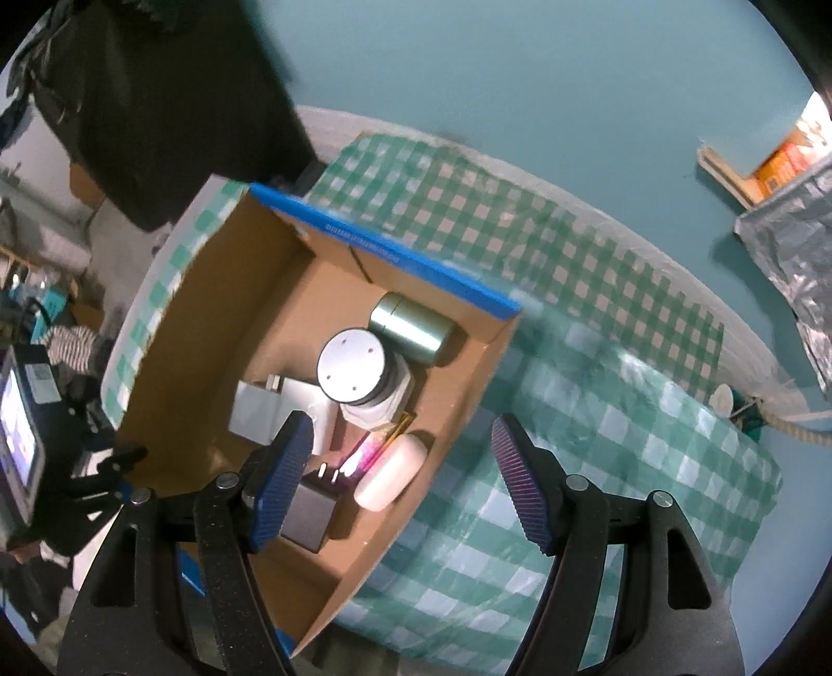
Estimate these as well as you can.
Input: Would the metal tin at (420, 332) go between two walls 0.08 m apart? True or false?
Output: True
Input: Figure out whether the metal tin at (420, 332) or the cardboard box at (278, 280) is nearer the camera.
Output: metal tin
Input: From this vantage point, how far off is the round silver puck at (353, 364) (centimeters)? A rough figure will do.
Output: 24
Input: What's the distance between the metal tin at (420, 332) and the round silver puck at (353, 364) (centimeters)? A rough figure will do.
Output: 6
